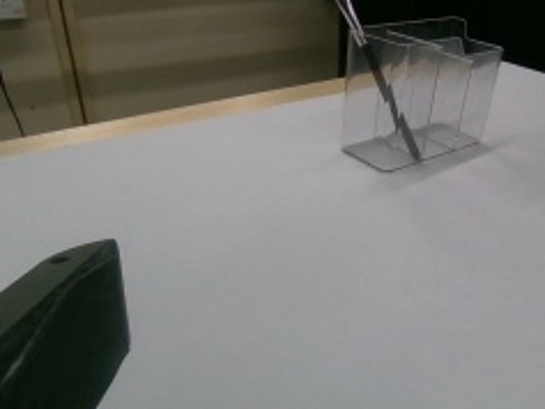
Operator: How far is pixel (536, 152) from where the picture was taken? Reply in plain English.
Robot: The distance from the camera to pixel (536, 152) is 17.1 inches.
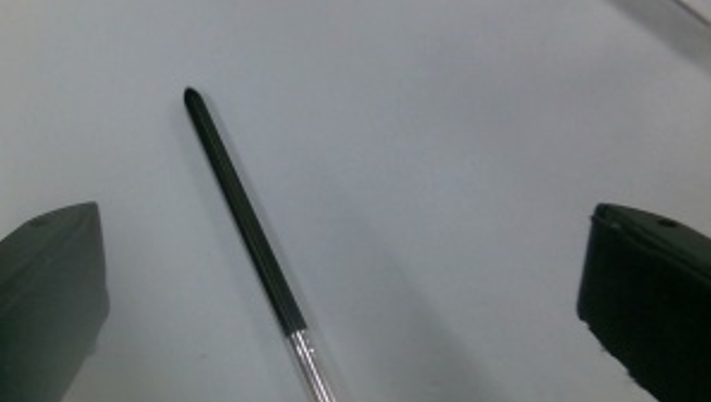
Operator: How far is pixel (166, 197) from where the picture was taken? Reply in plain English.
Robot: The distance from the camera to pixel (166, 197) is 7.1 inches.
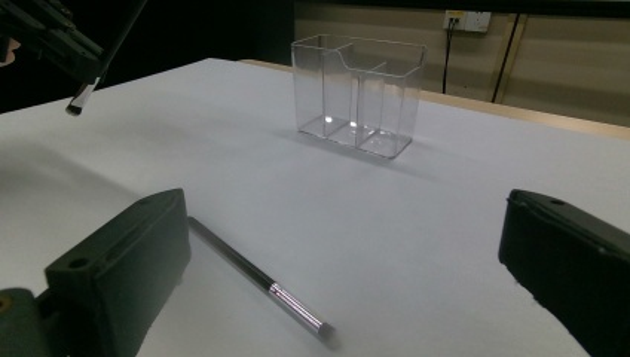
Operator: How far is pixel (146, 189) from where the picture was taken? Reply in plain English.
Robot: The distance from the camera to pixel (146, 189) is 11.7 inches.
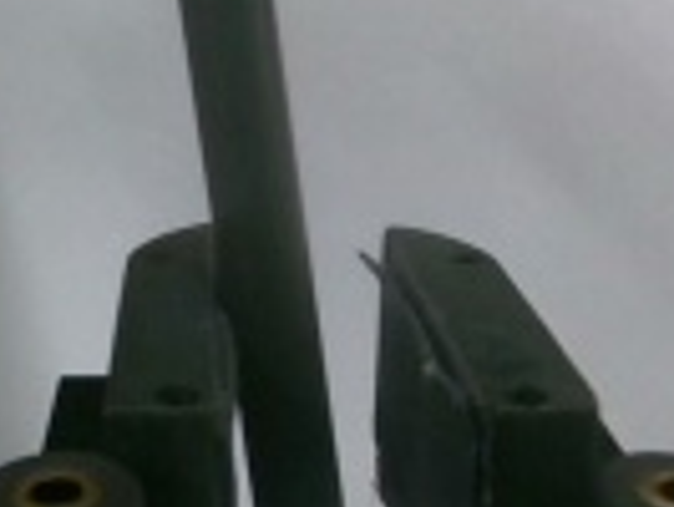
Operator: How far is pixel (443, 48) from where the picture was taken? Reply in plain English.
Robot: The distance from the camera to pixel (443, 48) is 11.8 inches.
